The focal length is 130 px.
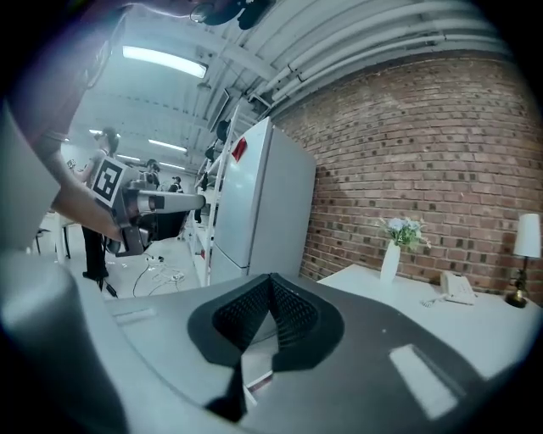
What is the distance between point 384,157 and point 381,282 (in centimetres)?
74.4

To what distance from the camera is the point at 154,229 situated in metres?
0.159

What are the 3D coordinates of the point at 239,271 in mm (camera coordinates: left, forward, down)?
(171, 625, 296)

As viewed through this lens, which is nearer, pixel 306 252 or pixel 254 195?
pixel 254 195

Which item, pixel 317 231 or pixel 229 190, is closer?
pixel 229 190

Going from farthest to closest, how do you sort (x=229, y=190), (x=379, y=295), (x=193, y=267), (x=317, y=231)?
1. (x=193, y=267)
2. (x=317, y=231)
3. (x=229, y=190)
4. (x=379, y=295)

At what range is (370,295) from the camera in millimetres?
364

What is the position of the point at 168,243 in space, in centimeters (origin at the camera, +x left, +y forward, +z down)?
(224.1, 228.4, 61.9)

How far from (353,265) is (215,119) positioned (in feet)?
9.494

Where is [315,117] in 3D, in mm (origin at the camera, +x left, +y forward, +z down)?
(-443, 1102, -1013)

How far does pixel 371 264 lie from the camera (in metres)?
0.639

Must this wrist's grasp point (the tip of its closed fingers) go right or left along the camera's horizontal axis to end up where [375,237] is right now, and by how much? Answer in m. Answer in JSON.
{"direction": "right", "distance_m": 0.630}

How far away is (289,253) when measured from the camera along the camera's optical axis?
2.844 feet

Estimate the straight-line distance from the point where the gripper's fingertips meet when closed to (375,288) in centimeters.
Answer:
59.5

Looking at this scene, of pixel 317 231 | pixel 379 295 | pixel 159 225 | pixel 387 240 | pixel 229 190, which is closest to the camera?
pixel 159 225

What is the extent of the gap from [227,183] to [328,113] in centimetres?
114.5

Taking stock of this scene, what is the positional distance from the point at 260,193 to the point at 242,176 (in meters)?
0.180

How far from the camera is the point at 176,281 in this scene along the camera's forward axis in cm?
120.6

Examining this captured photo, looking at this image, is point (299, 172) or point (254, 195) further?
point (299, 172)

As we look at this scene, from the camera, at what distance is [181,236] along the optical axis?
2820mm

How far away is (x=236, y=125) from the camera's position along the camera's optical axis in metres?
1.139

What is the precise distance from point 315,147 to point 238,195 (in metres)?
0.867

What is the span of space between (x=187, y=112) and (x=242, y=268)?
327.7cm

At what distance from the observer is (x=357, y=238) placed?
0.734 meters

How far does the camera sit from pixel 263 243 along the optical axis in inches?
27.62

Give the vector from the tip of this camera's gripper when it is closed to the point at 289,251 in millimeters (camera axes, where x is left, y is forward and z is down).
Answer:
(-127, 758, 199)

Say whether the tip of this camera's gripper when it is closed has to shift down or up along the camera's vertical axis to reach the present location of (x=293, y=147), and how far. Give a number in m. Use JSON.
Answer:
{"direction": "up", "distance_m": 0.498}
